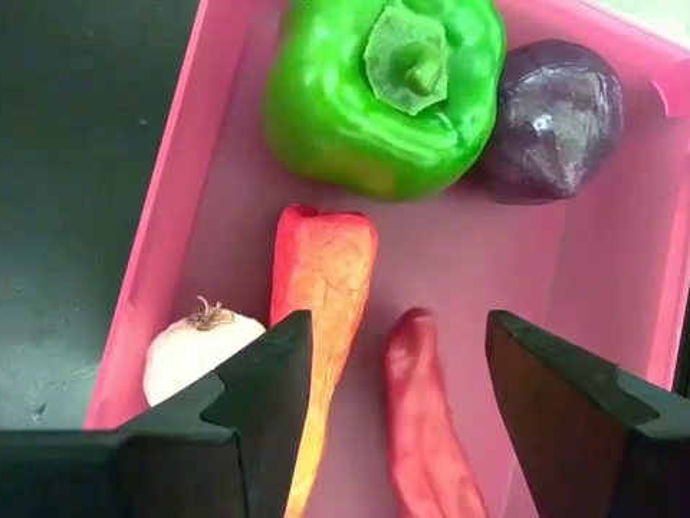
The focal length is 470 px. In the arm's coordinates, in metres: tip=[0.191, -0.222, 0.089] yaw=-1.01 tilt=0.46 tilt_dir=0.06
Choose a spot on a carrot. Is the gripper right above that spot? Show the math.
Carrot: pixel (327, 243)
Going straight down, the gripper lands at: (355, 315)
Gap right in the image: about -0.011 m
Gap up in the image: about 0.026 m
Image right, in the arm's axes = (cos(yaw), sin(yaw)) = (cos(-1.01), sin(-1.01)) = (0.532, -0.847)
Image up, in the arm's axes = (-sin(yaw), cos(yaw)) = (0.847, 0.532)
Move = gap right * image right + gap up * image up = -0.011 * (0.532, -0.847) + 0.026 * (0.847, 0.532) = (0.016, 0.023) m
New position = tip + move = (0.191, -0.222) + (0.016, 0.023) = (0.207, -0.199) m
Distance to move = sqrt(0.016^2 + 0.023^2) = 0.028 m
Lined up (within 0.02 m)? 0.028 >= 0.02, so no
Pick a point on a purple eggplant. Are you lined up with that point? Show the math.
Purple eggplant: pixel (557, 135)
Going straight down, the gripper lands at: (355, 315)
Gap right in the image: about 0.069 m
Gap up in the image: about 0.065 m
Image right, in the arm's axes = (cos(yaw), sin(yaw)) = (cos(-1.01), sin(-1.01)) = (0.532, -0.847)
Image up, in the arm's axes = (-sin(yaw), cos(yaw)) = (0.847, 0.532)
Move = gap right * image right + gap up * image up = 0.069 * (0.532, -0.847) + 0.065 * (0.847, 0.532) = (0.092, -0.024) m
New position = tip + move = (0.191, -0.222) + (0.092, -0.024) = (0.283, -0.246) m
Distance to move = sqrt(0.092^2 + (-0.024)^2) = 0.095 m
Lined up (within 0.02 m)? 0.095 >= 0.02, so no
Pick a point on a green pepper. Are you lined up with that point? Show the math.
Green pepper: pixel (380, 98)
Going straight down, the gripper lands at: (355, 315)
Gap right in the image: about -0.002 m
Gap up in the image: about 0.065 m
Image right, in the arm's axes = (cos(yaw), sin(yaw)) = (cos(-1.01), sin(-1.01)) = (0.532, -0.847)
Image up, in the arm's axes = (-sin(yaw), cos(yaw)) = (0.847, 0.532)
Move = gap right * image right + gap up * image up = -0.002 * (0.532, -0.847) + 0.065 * (0.847, 0.532) = (0.054, 0.036) m
New position = tip + move = (0.191, -0.222) + (0.054, 0.036) = (0.245, -0.186) m
Distance to move = sqrt(0.054^2 + 0.036^2) = 0.065 m
Lined up (within 0.02 m)? 0.065 >= 0.02, so no
